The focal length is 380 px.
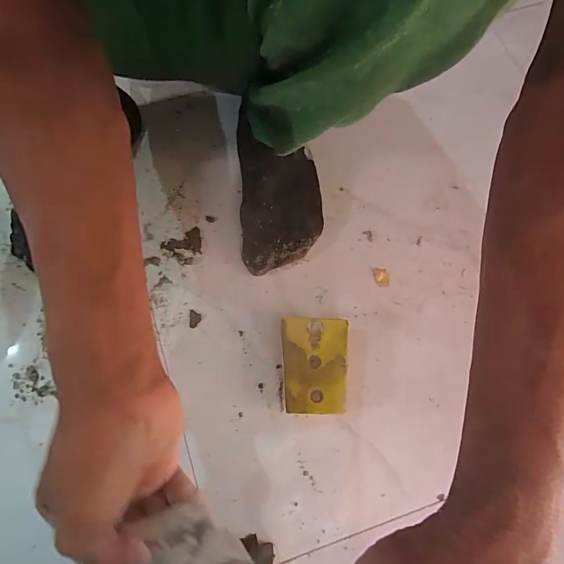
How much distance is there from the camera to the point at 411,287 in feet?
1.566

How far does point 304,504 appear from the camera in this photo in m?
0.387

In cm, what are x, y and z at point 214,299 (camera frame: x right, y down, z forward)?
(-8.1, 2.3, 46.5)

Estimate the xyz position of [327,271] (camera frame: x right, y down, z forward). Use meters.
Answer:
(0.058, -0.012, 0.481)

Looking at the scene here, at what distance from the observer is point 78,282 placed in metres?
0.231

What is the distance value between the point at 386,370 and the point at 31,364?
0.413 meters

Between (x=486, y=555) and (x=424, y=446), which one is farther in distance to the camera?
(x=424, y=446)

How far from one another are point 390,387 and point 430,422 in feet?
0.188

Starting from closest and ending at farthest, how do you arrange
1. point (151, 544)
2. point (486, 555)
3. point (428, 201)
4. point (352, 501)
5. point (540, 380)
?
point (486, 555) < point (540, 380) < point (151, 544) < point (352, 501) < point (428, 201)

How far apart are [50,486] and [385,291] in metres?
0.386

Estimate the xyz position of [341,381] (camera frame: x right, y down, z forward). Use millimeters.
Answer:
(64, 107, 400)

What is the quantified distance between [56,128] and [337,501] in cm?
41.1

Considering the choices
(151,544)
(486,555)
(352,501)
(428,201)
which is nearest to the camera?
(486,555)

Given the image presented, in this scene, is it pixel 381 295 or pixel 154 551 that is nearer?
pixel 154 551

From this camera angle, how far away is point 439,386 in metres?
0.437

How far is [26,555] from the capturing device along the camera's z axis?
0.362 m

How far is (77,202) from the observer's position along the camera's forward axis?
0.243 meters

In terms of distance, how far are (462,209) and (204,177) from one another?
34.3 cm

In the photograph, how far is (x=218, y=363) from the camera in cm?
43.8

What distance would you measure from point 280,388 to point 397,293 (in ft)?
0.609

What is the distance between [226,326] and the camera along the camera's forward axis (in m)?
0.453

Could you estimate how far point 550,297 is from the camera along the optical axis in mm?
186

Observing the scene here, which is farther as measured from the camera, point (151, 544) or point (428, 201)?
point (428, 201)
